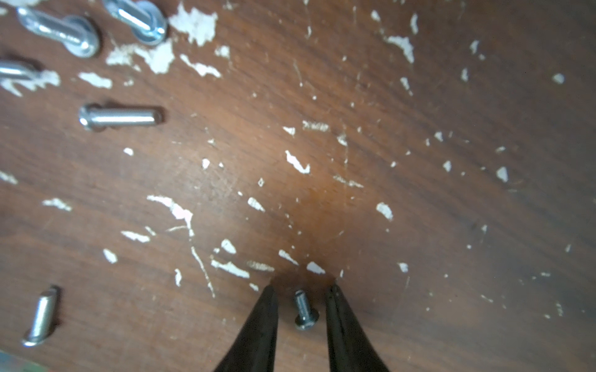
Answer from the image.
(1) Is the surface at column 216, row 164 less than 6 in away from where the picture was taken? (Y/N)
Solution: Y
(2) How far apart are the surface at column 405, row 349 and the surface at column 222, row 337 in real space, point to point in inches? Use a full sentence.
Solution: The segment joining the surface at column 405, row 349 and the surface at column 222, row 337 has a length of 3.6 in.
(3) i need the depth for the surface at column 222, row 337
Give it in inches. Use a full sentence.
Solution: The image puts the surface at column 222, row 337 at a depth of 4.1 in.
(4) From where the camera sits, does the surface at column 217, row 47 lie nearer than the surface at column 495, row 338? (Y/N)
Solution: Y
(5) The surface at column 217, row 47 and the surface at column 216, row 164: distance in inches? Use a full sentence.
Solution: Measured in 3D, the distance from the surface at column 217, row 47 to the surface at column 216, row 164 is 1.5 in.
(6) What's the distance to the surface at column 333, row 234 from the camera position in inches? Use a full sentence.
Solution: In camera coordinates, the surface at column 333, row 234 has a depth of 3.5 in.
